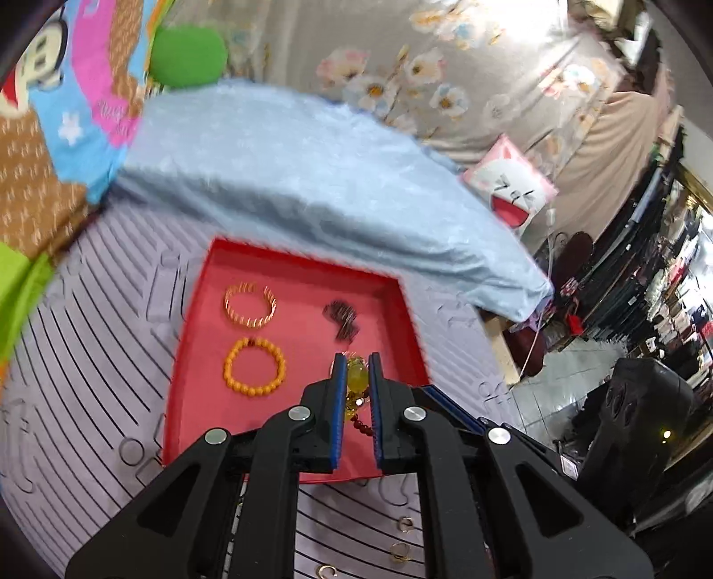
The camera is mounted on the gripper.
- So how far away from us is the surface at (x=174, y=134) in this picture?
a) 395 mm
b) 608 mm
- a
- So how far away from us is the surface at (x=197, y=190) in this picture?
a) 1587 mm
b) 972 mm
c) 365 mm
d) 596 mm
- c
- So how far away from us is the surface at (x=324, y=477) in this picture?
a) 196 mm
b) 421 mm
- a
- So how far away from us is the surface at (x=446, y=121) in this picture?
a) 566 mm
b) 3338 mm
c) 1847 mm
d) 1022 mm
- d
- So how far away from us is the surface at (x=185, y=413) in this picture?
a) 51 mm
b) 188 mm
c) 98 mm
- b
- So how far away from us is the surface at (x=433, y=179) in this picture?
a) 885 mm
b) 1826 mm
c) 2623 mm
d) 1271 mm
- a
